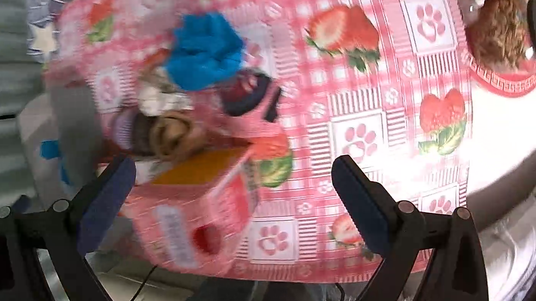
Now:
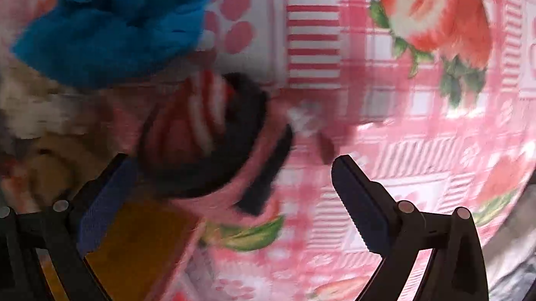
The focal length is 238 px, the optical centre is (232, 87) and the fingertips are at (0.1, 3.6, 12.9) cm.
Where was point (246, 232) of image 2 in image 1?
[274, 168]
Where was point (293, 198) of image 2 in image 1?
[294, 136]
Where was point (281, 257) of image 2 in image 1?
[298, 186]
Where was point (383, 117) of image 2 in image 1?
[323, 83]
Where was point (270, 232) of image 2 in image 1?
[287, 165]
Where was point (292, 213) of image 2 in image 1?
[296, 147]
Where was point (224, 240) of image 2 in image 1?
[262, 179]
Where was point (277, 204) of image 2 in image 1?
[286, 140]
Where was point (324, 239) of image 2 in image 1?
[320, 165]
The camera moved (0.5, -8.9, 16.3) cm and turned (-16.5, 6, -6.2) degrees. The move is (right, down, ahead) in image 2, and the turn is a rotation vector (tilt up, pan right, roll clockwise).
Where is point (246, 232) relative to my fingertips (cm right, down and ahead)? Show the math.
Match in image 1: (274, 168)
Lens distortion: too large to triangulate
Depth ≈ 15.2 cm
Right of the camera ≈ 1.1 cm
Down from the camera ≈ 10.8 cm
From the fingertips = (right, down, depth) - fingertips = (1.1, 10.8, 15.2) - (0.1, 3.6, 12.9) = (1.0, 7.2, 2.3) cm
If I closed now, would that point be between the fingertips? no
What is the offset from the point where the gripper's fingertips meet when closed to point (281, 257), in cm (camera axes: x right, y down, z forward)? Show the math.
Match in image 1: (298, 186)
Lens distortion: too large to triangulate
Depth ≈ 15.5 cm
Right of the camera ≈ 4.0 cm
Down from the camera ≈ 13.9 cm
From the fingertips = (right, down, depth) - fingertips = (4.0, 13.9, 15.5) - (0.1, 3.6, 12.9) = (3.9, 10.3, 2.6) cm
If I closed now, would that point be between the fingertips? no
